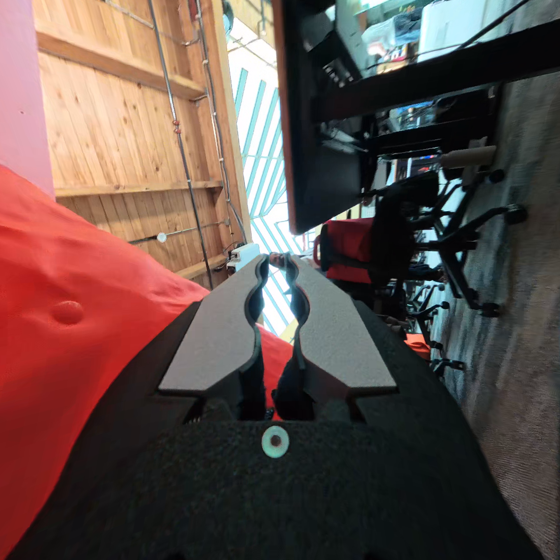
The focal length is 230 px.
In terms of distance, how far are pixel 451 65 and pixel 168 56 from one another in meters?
4.094

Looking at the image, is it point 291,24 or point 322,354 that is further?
point 291,24

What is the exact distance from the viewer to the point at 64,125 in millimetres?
2320

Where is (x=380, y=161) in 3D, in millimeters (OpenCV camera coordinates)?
(840, -988, 1958)

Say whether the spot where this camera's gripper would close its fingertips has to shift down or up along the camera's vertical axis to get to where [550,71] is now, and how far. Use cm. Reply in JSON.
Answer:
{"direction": "up", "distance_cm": 43.6}

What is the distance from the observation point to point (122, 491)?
0.141 feet

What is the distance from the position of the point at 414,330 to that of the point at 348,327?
5134mm

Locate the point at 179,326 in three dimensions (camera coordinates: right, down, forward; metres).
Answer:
(-0.036, 0.016, 0.083)

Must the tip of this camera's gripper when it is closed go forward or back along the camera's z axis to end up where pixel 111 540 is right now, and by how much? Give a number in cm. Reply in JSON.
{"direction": "back", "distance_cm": 11.4}

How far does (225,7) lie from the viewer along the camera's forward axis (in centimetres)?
322.1

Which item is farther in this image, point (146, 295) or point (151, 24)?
point (151, 24)

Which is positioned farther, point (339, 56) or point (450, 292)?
point (450, 292)

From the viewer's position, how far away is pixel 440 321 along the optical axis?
2364 millimetres

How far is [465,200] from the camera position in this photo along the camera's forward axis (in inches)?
43.71

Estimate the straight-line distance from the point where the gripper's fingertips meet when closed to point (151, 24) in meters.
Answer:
4.506

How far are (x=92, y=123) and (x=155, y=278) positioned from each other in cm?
341.3

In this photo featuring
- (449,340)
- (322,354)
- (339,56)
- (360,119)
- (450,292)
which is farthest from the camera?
(450,292)

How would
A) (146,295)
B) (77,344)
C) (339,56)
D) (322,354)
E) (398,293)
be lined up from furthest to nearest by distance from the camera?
(398,293) > (339,56) > (146,295) > (77,344) > (322,354)

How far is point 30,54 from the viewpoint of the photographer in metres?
0.237

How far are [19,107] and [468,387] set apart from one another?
1775 mm

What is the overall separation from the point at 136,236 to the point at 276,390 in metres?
3.491

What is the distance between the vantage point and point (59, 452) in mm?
114

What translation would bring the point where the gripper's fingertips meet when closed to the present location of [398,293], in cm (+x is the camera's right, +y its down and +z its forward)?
(61.0, 8.5, 105.5)

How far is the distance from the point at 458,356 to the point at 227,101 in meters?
4.115

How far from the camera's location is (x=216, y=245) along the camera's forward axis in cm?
430.2

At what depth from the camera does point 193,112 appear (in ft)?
11.817

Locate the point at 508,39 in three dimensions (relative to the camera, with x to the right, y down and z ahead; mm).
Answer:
(486, -512, 500)
